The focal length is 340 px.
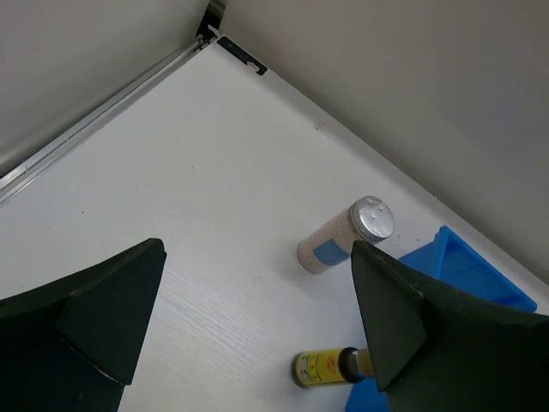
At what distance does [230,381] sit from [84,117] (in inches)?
17.15

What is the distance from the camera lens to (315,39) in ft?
2.095

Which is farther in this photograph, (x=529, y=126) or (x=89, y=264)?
(x=529, y=126)

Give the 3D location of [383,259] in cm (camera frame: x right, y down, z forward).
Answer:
(3.9, 1.7, 11.4)

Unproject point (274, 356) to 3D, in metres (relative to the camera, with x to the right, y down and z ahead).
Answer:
(0.009, 0.191, 0.436)

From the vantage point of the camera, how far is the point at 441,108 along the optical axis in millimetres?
625

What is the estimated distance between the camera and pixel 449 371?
68 mm

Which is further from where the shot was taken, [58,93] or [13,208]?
[58,93]

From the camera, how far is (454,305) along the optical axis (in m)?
0.076

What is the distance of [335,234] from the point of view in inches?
17.27

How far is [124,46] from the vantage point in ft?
1.640

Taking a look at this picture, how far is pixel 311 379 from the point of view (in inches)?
15.76

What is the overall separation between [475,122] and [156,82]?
577mm

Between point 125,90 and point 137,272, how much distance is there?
50.9 centimetres

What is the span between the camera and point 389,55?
601 millimetres

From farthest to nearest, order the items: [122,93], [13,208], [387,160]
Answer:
[387,160] > [122,93] > [13,208]

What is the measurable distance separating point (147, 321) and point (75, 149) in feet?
1.315

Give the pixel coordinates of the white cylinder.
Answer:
(348, 234)
